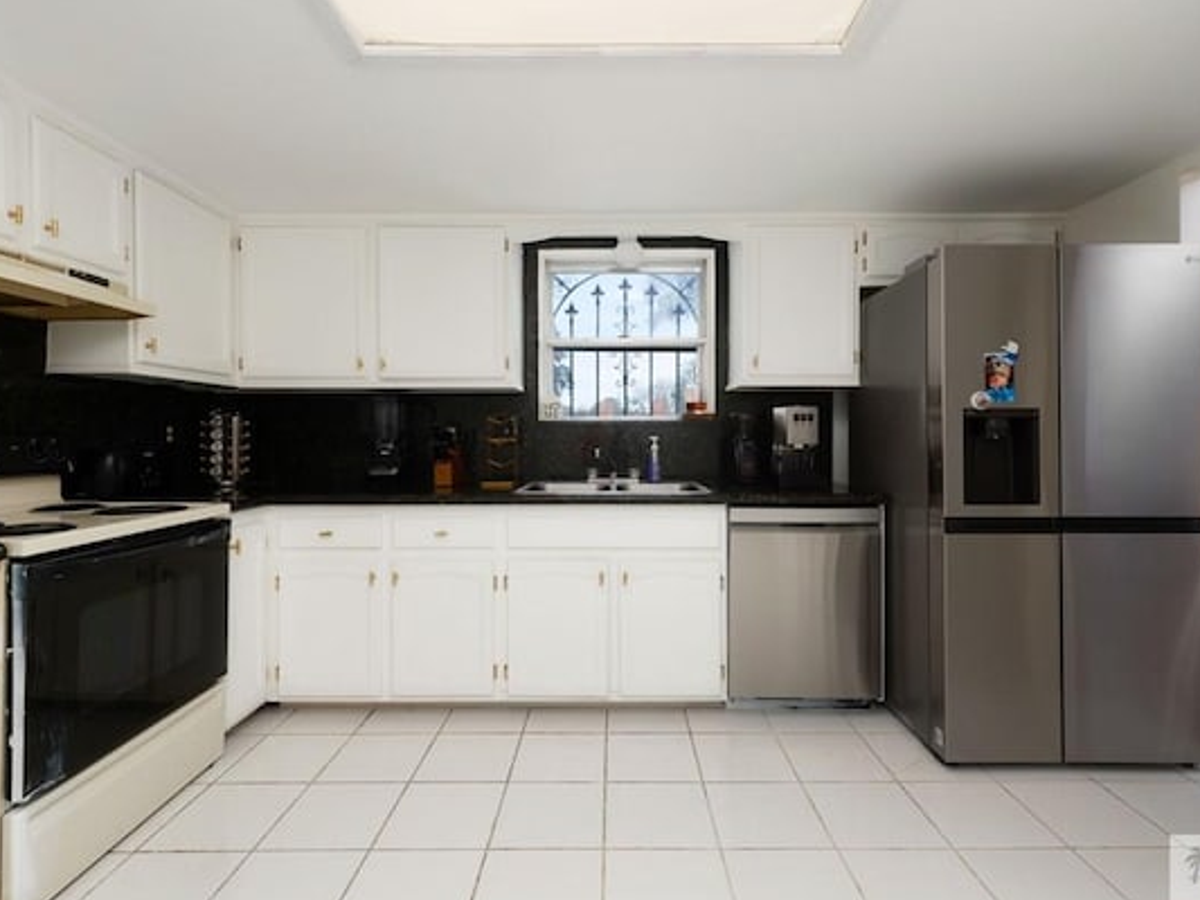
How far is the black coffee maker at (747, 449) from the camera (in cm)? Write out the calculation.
Edges: (741, 413), (749, 486)
Actual span ≈ 34.4 cm
Apparent span = √((749 − 741)² + (486 − 413)²) = 73 px
Focal length ≈ 720 px
Depth = focal length × actual span ÷ apparent span = 720 × 34.4 ÷ 73 = 339.3 cm
